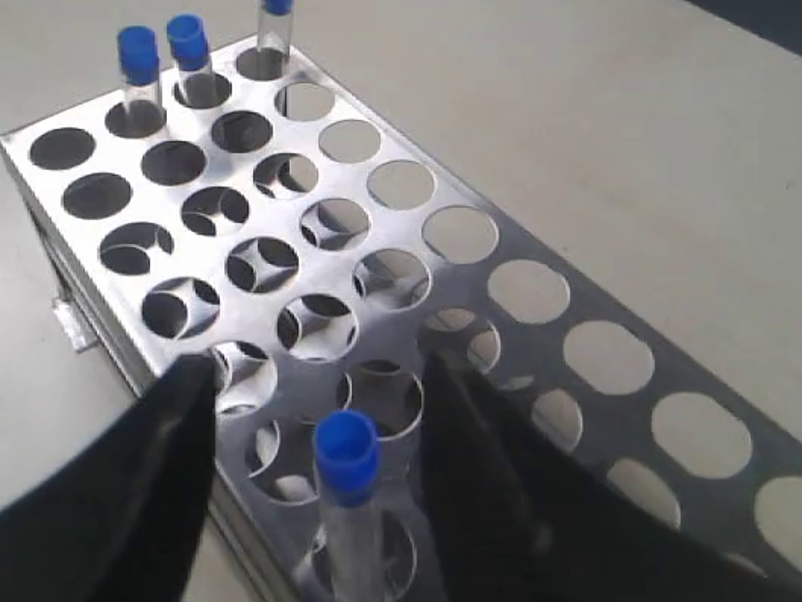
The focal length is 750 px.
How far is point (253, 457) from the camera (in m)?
0.172
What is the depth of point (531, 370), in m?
0.185
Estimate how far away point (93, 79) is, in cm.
40.8
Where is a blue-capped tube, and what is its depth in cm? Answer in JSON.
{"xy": [346, 438], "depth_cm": 13.4}
